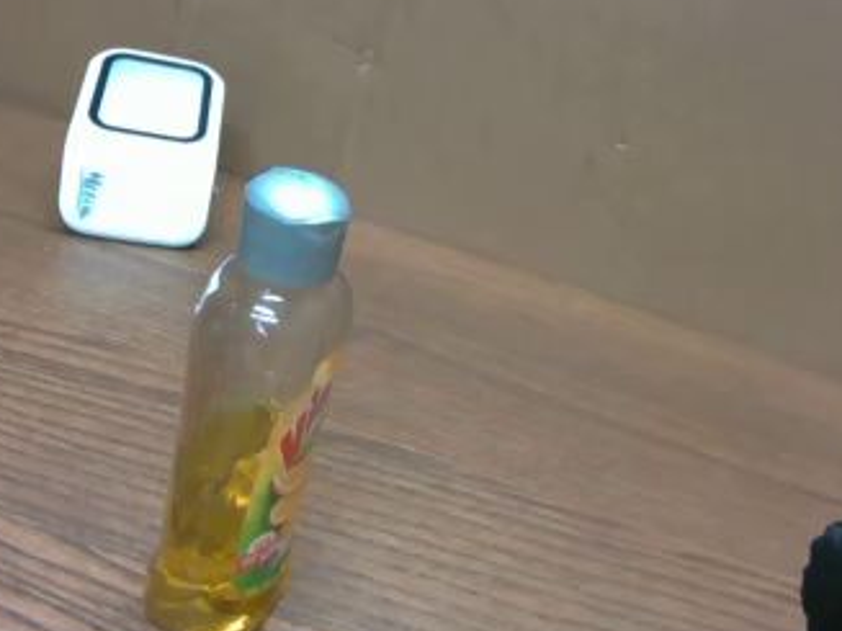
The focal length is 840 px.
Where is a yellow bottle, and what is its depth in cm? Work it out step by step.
Pixel: (274, 307)
Edge pixels: (187, 391), (317, 423)
Apparent size = √((317 - 187)² + (423 - 391)²) = 134 px
True size ≈ 4.1 cm
Depth = focal length · true size / apparent size = 840 · 4.1 / 134 = 25.7 cm
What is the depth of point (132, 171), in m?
0.503
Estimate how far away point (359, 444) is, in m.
0.406
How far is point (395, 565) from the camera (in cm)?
34.2
